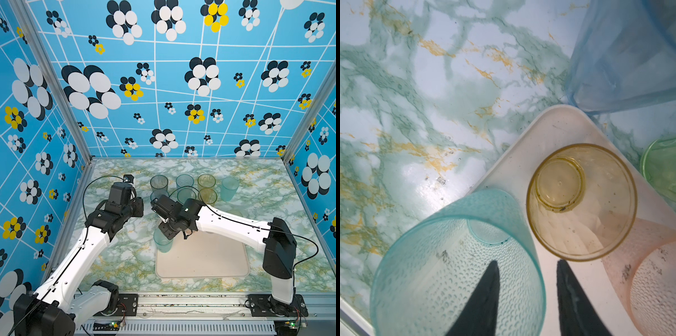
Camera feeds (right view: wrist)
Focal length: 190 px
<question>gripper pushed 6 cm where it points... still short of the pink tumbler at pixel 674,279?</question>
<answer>no</answer>
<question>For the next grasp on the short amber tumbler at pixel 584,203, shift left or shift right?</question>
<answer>right</answer>
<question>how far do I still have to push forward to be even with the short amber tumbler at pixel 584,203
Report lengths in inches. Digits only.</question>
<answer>3.4</answer>
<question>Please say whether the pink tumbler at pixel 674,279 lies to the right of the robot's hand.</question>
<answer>yes</answer>
